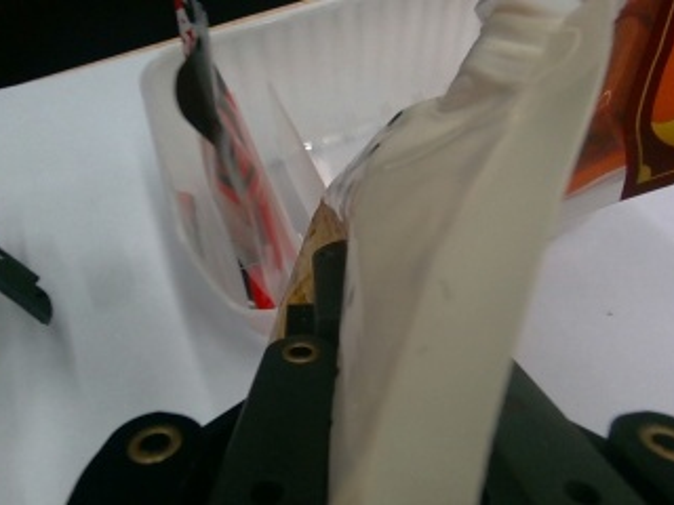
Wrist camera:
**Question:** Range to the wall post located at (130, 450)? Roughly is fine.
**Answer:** Not in frame

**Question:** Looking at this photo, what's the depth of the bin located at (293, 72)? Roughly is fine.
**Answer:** 11 in

